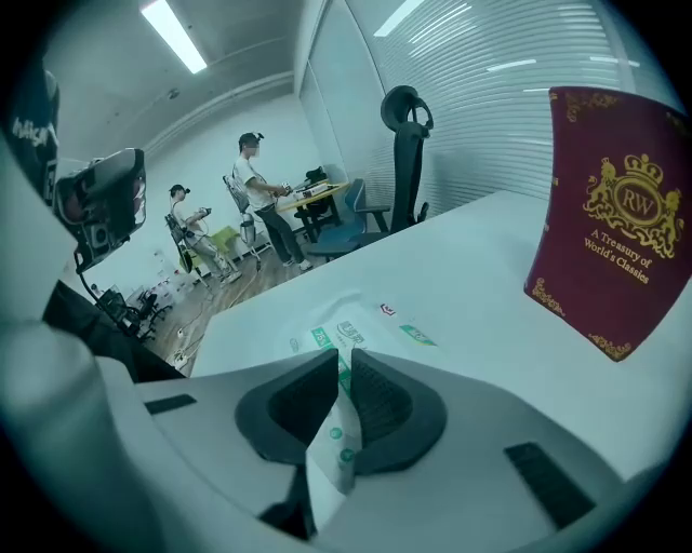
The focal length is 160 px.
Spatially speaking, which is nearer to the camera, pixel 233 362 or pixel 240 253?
pixel 233 362

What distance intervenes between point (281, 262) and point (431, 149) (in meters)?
2.282

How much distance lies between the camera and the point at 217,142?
2053mm

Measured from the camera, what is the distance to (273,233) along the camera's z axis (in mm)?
1957

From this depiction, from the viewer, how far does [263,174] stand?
2604 mm

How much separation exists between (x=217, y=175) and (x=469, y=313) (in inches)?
150.61

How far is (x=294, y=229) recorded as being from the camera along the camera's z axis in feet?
10.792

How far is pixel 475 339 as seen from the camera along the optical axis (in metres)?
0.139

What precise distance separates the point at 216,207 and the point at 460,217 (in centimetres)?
376.8

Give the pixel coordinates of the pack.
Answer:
(356, 323)

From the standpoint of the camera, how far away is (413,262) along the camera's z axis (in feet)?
0.877

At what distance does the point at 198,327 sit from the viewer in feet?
5.517

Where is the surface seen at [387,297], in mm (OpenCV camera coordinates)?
(57, 36, 225)

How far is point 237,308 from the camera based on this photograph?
0.303 meters

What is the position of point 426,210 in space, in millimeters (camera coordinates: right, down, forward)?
(354, -276, 663)

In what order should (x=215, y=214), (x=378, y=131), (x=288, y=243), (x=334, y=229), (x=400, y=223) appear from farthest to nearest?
(x=215, y=214), (x=288, y=243), (x=334, y=229), (x=378, y=131), (x=400, y=223)

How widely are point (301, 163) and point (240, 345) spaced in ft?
10.911
